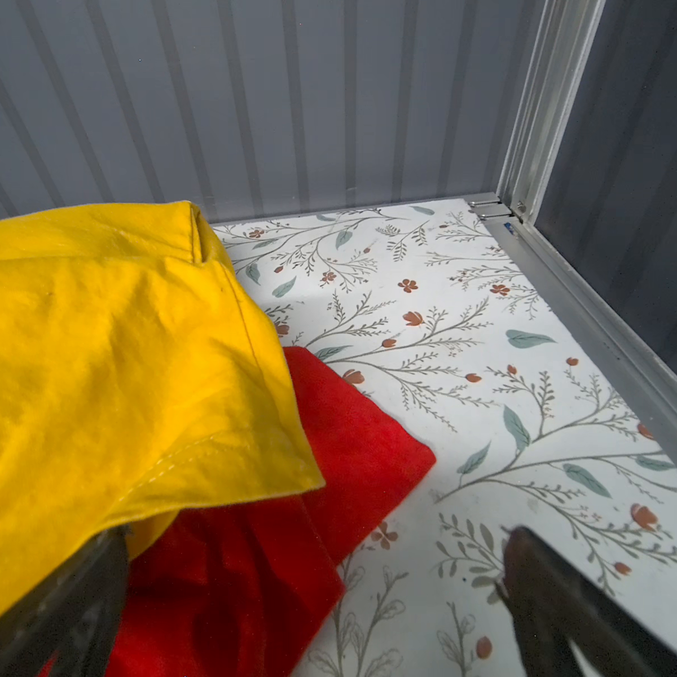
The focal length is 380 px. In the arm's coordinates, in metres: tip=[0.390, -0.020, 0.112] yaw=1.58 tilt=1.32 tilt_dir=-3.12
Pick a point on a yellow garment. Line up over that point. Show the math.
Yellow garment: at (44, 382)
Going straight down, the gripper lands at: (325, 650)
Offset right in the picture: about -0.095 m
Offset up in the picture: about 0.053 m
Picture right, in the arm's axes = (cos(yaw), sin(yaw)) = (cos(1.58), sin(1.58)) = (-0.009, 1.000)
Picture up, in the arm's axes = (-sin(yaw), cos(yaw)) = (-1.000, -0.009)
Move = offset right * picture right + offset up * picture up = -0.095 * (-0.009, 1.000) + 0.053 * (-1.000, -0.009) = (-0.052, -0.095) m
Goal = tip + move = (0.390, -0.020) + (-0.052, -0.095) = (0.338, -0.115) m
Length of the move = sqrt((-0.052)^2 + (-0.095)^2) = 0.108 m
Lined up to begin with (within 0.02 m)? 0.108 >= 0.02, so no
